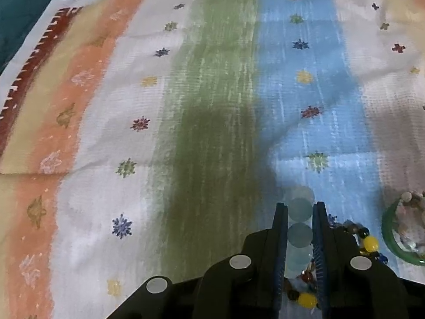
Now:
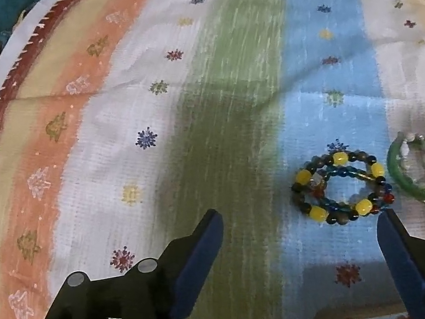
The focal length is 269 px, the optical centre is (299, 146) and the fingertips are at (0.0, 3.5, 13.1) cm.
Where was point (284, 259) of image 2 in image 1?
out of view
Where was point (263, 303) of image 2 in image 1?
out of view
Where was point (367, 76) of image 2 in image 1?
[353, 126]
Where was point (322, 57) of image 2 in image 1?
[300, 109]
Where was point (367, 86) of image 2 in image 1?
[355, 140]
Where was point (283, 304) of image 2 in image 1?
out of view
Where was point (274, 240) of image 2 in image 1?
out of view
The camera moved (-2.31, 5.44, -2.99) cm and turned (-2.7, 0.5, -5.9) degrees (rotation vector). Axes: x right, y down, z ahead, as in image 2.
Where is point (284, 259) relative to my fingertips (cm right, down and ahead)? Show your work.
In image 1: out of view, so can't triangulate
Estimated depth ≈ 19.9 cm
Right of the camera ≈ -1.2 cm
Down from the camera ≈ 8.9 cm
From the fingertips = (right, down, depth) - fingertips = (-1.2, 8.9, 19.9) - (0.0, 3.5, 13.1) = (-1.2, 5.4, 6.8) cm
Between the fingers? no
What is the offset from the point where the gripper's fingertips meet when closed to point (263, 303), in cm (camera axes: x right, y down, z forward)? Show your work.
In image 1: out of view, so can't triangulate
Estimated depth ≈ 17.8 cm
Right of the camera ≈ -2.7 cm
Down from the camera ≈ 11.9 cm
From the fingertips = (right, down, depth) - fingertips = (-2.7, 11.9, 17.8) - (0.0, 3.5, 13.1) = (-2.7, 8.4, 4.7) cm
Between the fingers? no
